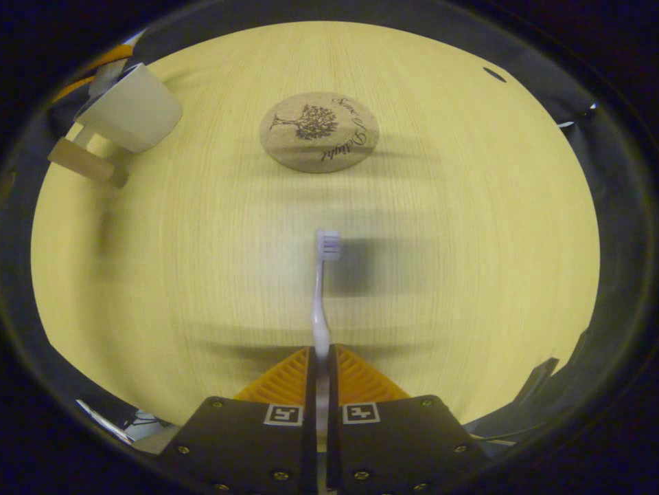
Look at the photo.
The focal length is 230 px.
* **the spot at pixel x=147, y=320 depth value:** 134 millimeters.
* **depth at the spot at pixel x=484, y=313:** 143 millimeters.
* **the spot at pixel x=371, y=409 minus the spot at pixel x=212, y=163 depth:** -85 millimeters.
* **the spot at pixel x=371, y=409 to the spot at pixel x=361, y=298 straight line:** 87 millimeters.
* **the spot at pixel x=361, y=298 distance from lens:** 143 millimeters.
